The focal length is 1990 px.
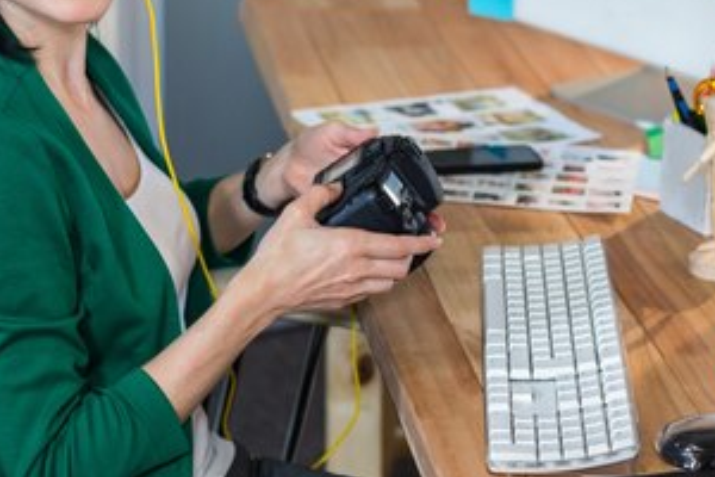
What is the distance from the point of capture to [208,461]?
1.89 m

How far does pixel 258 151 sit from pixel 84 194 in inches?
70.3

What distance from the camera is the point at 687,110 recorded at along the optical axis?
2050 mm

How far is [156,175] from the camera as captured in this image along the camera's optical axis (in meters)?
1.96

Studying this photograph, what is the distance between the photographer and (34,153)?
167 centimetres

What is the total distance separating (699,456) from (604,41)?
909 millimetres

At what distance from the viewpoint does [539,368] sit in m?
1.73

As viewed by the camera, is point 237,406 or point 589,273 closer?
point 589,273

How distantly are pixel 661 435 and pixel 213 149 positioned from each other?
194 centimetres

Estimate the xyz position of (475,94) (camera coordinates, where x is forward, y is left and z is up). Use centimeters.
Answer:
(246, -15, 18)

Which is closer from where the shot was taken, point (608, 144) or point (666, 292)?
point (666, 292)

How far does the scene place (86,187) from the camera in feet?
5.63

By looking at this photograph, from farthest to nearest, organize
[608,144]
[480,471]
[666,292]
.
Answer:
[608,144], [666,292], [480,471]

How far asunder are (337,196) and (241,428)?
145 cm

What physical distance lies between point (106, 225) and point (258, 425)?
1.51m

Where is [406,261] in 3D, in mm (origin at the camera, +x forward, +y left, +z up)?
(1817, -45, -21)

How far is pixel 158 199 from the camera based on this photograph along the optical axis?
1.93 metres

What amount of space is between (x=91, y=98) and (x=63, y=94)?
0.07 metres

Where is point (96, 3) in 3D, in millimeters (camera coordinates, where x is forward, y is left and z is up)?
(1805, 236, 213)

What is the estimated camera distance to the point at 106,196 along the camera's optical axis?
5.73 feet

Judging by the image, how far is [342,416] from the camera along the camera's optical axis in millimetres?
2509

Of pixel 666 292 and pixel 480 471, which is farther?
pixel 666 292

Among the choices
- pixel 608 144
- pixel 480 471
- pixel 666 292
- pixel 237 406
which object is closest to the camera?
pixel 480 471
